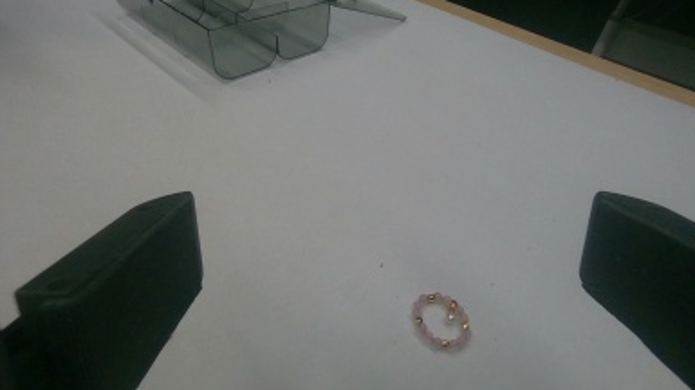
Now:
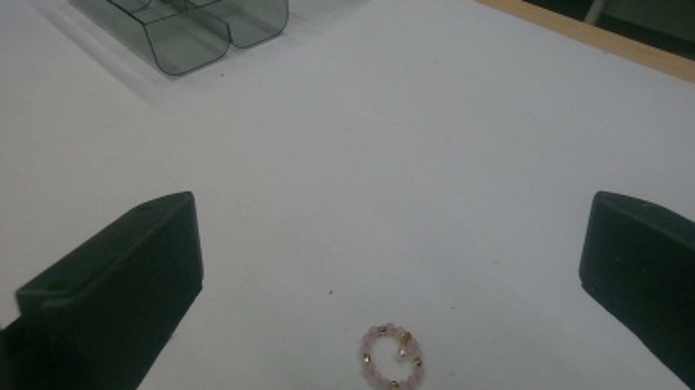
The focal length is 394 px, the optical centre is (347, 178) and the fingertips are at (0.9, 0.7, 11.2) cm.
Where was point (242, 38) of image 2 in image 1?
[286, 51]
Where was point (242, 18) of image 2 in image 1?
[284, 34]
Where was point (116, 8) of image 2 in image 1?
[182, 16]
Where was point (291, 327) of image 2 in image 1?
[347, 292]
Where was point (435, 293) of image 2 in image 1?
[476, 270]
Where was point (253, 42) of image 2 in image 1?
[296, 55]
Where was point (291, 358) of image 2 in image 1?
[349, 317]
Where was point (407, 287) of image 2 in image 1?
[450, 264]
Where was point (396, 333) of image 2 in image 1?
[444, 301]
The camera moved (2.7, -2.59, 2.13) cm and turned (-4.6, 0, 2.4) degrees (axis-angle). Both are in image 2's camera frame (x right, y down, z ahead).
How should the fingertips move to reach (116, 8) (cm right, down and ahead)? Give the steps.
In image 1: (182, 16)
Lens distortion: small
Without the rotation = (182, 16) rotated by (4.6, 0, -2.4) degrees = (168, -15)
Shift in x = 168 - 116 = 52 px
Pixels from centre = 168 - 347 = -179 px
Depth = (focal length * move right - pixels from centre * move ahead) / shift = (394 * 2.7 - (-179) * 2.13) / 52 = (1063.8 - (-381.27)) / 52 = 1445.07 / 52 = 27.8 cm
Right of the camera ≈ -16.6 cm
Down from the camera ≈ -12.1 cm
From the fingertips = (right, down, depth) - fingertips = (-16.6, -12.1, 27.8) - (0.9, 0.7, 11.2) = (-17.5, -12.8, 16.6) cm
Would the fingertips close on that exact spot? no
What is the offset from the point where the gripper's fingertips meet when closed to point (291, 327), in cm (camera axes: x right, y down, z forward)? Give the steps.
In image 1: (347, 292)
Lens distortion: small
Without the rotation = (347, 292) rotated by (4.6, 0, -2.4) degrees = (351, 258)
Shift in y = 258 - 327 = -69 px
Pixels from centre = 258 - 178 = 80 px
Depth = (focal length * move down - pixels from centre * move ahead) / shift = (394 * (-2.59) - 80 * 2.13) / (-69) = (-1020.46 - 170.4) / (-69) = -1190.86 / (-69) = 17.3 cm
Right of the camera = (x - centre x) * depth / focal length = (291 - 347) * 17.3 / 394 = -2.5 cm
Down from the camera = (y - centre y) * depth / focal length = (327 - 178) * 17.3 / 394 = 6.5 cm
From the fingertips = (right, down, depth) - fingertips = (-2.5, 6.5, 17.3) - (0.9, 0.7, 11.2) = (-3.4, 5.8, 6.1) cm
Would the fingertips close on that exact spot? no
